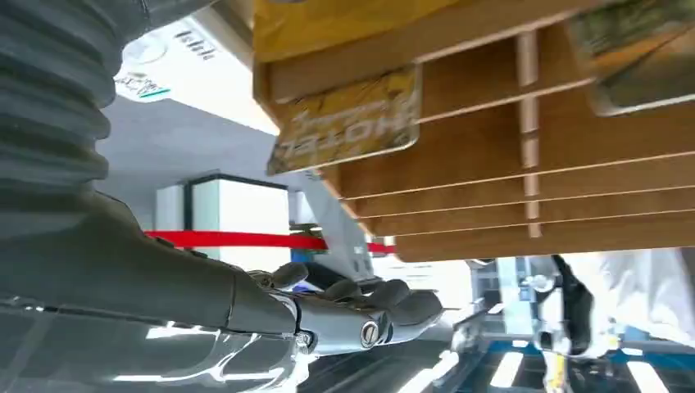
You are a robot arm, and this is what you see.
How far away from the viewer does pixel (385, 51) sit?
4.9 inches
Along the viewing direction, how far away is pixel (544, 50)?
4.9 inches
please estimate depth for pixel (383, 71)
5.0 inches
